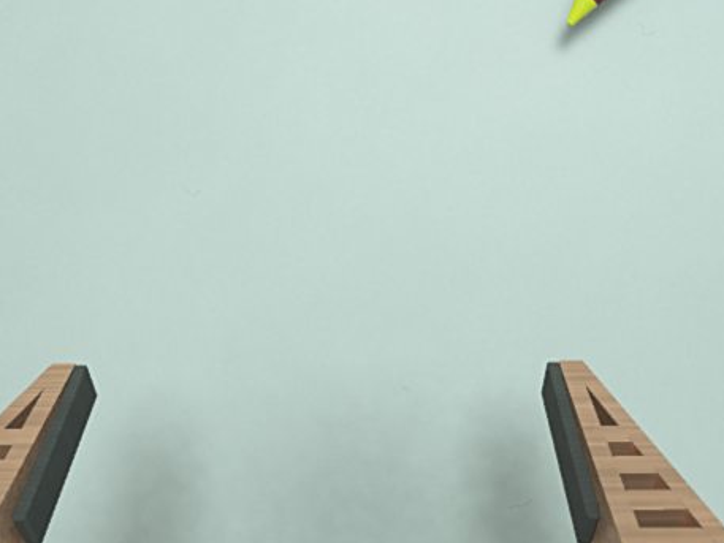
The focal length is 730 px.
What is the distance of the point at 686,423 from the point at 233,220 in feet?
0.42

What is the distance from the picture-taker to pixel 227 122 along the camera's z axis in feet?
0.64

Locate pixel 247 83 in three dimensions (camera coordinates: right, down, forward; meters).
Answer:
(-0.030, -0.050, 0.192)

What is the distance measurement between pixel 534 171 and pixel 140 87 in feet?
0.35

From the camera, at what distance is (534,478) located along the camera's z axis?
192 millimetres

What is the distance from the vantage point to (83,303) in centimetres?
20.7

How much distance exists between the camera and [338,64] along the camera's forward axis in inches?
7.37

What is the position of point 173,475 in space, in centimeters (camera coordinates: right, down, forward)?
(-5.3, 5.7, 20.9)

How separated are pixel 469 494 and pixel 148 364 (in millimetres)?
94

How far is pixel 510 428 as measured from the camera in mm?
191

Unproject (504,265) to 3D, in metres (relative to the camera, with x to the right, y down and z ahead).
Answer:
(0.036, -0.002, 0.186)

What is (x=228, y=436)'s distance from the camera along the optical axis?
20.5 cm

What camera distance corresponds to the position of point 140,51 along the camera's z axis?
0.20m

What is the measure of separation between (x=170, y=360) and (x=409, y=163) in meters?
0.09

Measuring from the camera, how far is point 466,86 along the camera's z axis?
0.18 metres

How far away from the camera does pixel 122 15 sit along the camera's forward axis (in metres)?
0.20
